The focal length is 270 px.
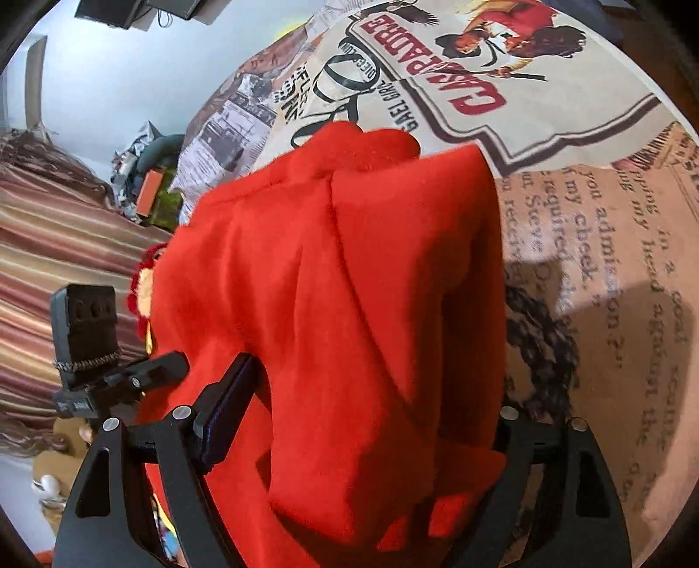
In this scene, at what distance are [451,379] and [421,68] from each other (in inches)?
10.97

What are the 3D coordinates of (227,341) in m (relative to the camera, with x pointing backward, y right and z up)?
(-0.122, -0.055, -0.026)

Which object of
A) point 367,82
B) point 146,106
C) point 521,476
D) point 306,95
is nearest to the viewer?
point 521,476

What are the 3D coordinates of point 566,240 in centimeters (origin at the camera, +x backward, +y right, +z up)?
(-8.4, 9.7, 2.1)

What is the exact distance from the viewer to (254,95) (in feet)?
1.34

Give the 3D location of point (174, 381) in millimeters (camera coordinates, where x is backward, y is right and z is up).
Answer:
(-141, -106, -59)

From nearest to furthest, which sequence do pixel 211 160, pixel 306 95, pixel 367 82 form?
pixel 367 82 → pixel 306 95 → pixel 211 160

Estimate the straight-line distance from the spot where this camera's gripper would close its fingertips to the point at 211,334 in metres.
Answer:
0.07

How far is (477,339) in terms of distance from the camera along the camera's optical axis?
0.224ft

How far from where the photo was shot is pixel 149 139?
1196 millimetres

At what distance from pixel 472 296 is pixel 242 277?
83mm

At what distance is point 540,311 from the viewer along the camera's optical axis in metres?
0.09

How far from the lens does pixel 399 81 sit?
0.16m

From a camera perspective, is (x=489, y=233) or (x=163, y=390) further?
(x=163, y=390)

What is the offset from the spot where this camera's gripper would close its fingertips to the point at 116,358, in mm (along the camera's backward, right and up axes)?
(-61, -224, -32)

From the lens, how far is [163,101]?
103.2 centimetres

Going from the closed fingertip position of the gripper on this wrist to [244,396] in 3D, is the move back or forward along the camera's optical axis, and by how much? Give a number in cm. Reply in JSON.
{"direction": "back", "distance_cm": 3.7}

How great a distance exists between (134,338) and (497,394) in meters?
2.01

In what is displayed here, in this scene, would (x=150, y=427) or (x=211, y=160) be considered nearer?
(x=150, y=427)

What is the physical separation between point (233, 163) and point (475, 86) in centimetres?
42.7

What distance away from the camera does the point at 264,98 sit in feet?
1.31

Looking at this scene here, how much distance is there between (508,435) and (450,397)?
0.078 feet

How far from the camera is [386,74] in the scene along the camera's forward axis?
0.691 feet

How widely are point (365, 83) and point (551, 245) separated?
253 mm

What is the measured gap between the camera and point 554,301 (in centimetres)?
8.5

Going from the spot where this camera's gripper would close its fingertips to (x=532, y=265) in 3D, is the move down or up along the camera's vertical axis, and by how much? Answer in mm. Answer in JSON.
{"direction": "up", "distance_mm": 47}

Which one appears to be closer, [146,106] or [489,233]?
[489,233]
